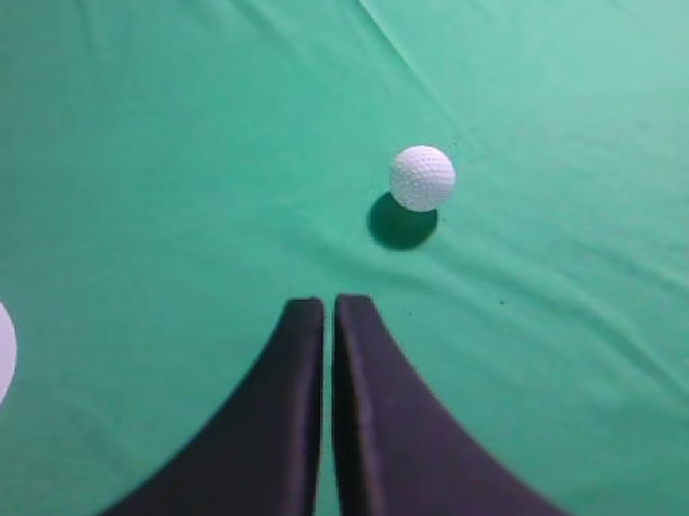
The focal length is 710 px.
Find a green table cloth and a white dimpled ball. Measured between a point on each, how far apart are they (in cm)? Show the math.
Green table cloth: at (141, 130), depth: about 47.1 cm
White dimpled ball: at (421, 170), depth: about 41.2 cm
Offset in the image plane: about 17.9 cm
Depth offset = 47.1 - 41.2 = 5.9 cm
Distance = sqrt(offset in the image plane^2 + depth offset^2) = sqrt(17.9^2 + 5.9^2) = 18.8 cm
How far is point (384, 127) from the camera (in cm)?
49.4
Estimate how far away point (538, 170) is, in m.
0.476
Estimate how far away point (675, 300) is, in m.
0.408
